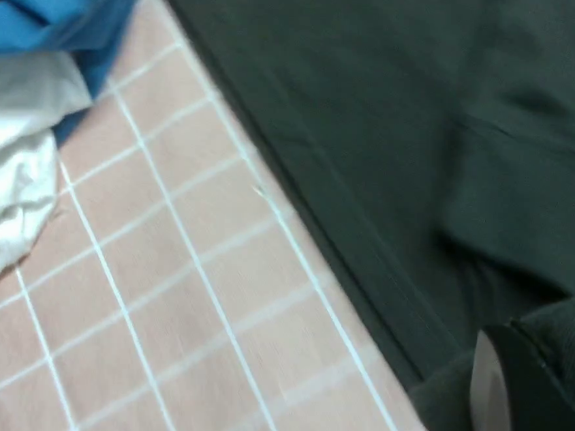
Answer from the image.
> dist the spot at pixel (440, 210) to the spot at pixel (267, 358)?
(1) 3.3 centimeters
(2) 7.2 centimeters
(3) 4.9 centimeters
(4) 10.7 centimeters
(4) 10.7 centimeters
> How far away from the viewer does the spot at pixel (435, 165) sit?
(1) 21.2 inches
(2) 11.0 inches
(2) 11.0 inches
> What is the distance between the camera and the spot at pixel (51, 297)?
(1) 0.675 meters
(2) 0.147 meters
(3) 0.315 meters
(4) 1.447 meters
(3) 0.315 meters
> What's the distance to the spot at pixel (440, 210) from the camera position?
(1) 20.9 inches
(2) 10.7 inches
(2) 10.7 inches
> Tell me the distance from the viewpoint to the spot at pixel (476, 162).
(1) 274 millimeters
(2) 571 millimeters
(1) 274 millimeters
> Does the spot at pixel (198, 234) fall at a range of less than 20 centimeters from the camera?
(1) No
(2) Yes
(1) No
